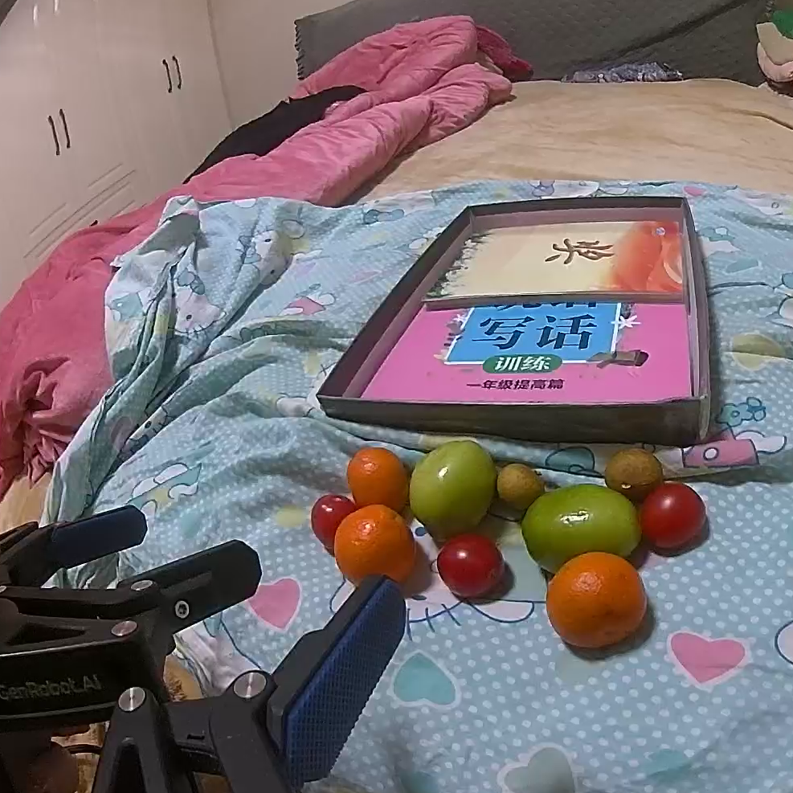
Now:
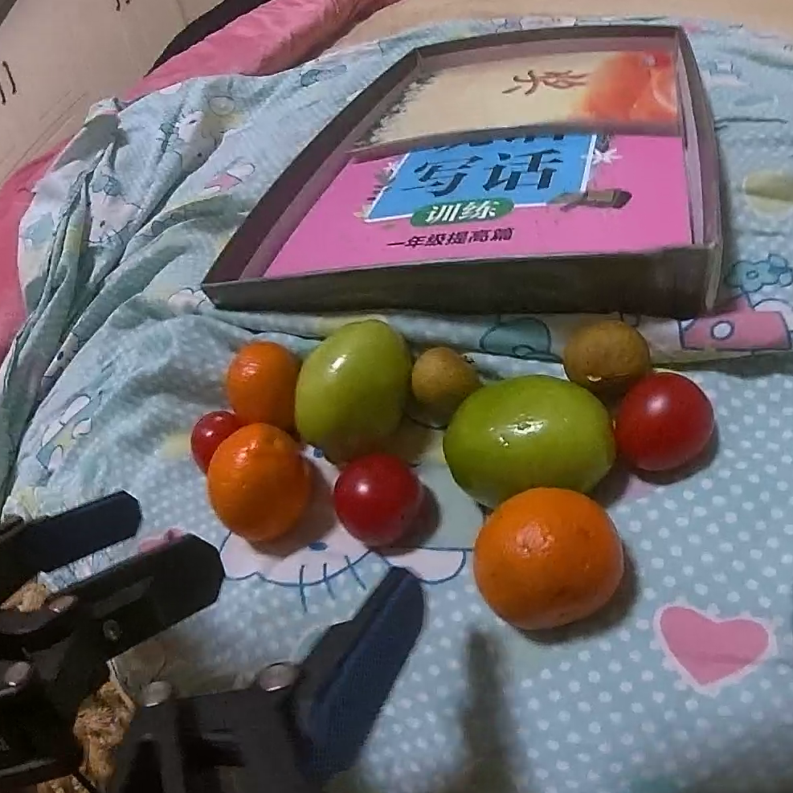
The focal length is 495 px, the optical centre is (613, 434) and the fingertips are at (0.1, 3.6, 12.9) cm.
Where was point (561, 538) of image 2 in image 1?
[608, 578]
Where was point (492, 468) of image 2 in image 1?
[557, 543]
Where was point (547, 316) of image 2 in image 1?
[592, 445]
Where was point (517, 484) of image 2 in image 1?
[575, 552]
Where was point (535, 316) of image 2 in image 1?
[584, 445]
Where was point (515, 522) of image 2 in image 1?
[577, 570]
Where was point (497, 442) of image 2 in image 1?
[562, 525]
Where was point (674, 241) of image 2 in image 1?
[678, 393]
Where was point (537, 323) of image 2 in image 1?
[585, 450]
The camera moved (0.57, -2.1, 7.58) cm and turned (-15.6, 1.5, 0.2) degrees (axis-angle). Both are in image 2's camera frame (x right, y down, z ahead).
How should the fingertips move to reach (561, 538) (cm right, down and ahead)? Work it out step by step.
In image 1: (608, 578)
Lens distortion: small
With the camera's turn undone = (608, 578) rotated by (15.6, -1.5, -0.2) degrees = (596, 439)
Shift in y = 439 - 538 = -99 px
Pixels from centre = 439 - 434 = 5 px
Depth = (focal length * move down - pixels from centre * move ahead) / shift = (495 * (-2.1) - 5 * 7.58) / (-99) = (-1039.5 - 37.9) / (-99) = -1077.4 / (-99) = 10.9 cm
Right of the camera = (x - centre x) * depth / focal length = (561 - 613) * 10.9 / 495 = -1.1 cm
Down from the camera = (y - centre y) * depth / focal length = (538 - 434) * 10.9 / 495 = 2.3 cm
Offset = (right, down, depth) - fingertips = (-1.1, 2.3, 10.9) - (0.1, 3.6, 12.9) = (-1.2, -1.3, -2.0) cm
Between the fingers? maybe
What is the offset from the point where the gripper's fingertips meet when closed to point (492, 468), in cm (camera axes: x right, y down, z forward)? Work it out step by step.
In image 1: (557, 543)
Lens distortion: small
With the camera's turn undone = (557, 543) rotated by (15.6, -1.5, -0.2) degrees = (545, 407)
Shift in y = 407 - 468 = -61 px
Pixels from centre = 407 - 434 = -27 px
Depth = (focal length * move down - pixels from centre * move ahead) / shift = (495 * (-2.1) - (-27) * 7.58) / (-61) = (-1039.5 - (-204.66)) / (-61) = -834.84 / (-61) = 13.7 cm
Right of the camera = (x - centre x) * depth / focal length = (492 - 613) * 13.7 / 495 = -3.3 cm
Down from the camera = (y - centre y) * depth / focal length = (468 - 434) * 13.7 / 495 = 0.9 cm
Offset = (right, down, depth) - fingertips = (-3.3, 0.9, 13.7) - (0.1, 3.6, 12.9) = (-3.4, -2.7, 0.8) cm
Between the fingers? no
